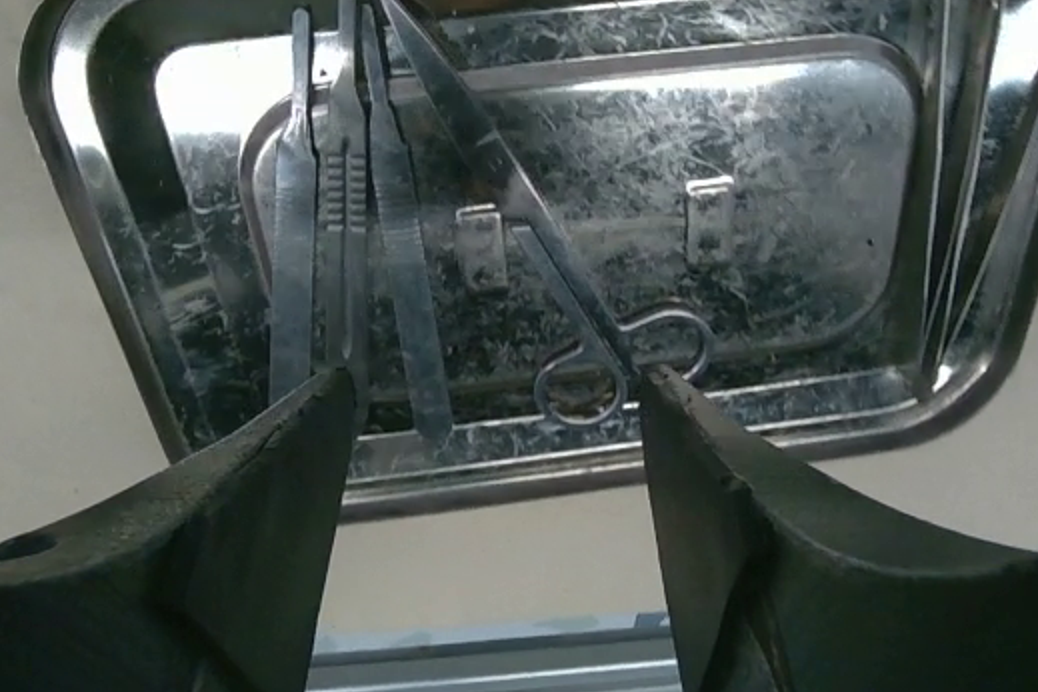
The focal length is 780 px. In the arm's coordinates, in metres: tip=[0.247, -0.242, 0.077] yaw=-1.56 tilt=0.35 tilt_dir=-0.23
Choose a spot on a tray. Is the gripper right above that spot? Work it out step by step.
Tray: at (793, 113)
Where the gripper would land: (486, 233)
Gap right in the picture: about 0.077 m
Gap up in the picture: about 0.030 m
Picture right, in the arm's axes = (cos(yaw), sin(yaw)) = (cos(-1.56), sin(-1.56)) = (0.011, -1.000)
Picture up, in the arm's axes = (-sin(yaw), cos(yaw)) = (1.000, 0.011)
Move = gap right * picture right + gap up * picture up = 0.077 * (0.011, -1.000) + 0.030 * (1.000, 0.011) = (0.031, -0.077) m
New position = tip + move = (0.247, -0.242) + (0.031, -0.077) = (0.278, -0.319) m
Length of the move = sqrt(0.031^2 + (-0.077)^2) = 0.083 m
Lined up (within 0.02 m)? 0.083 >= 0.02, so no
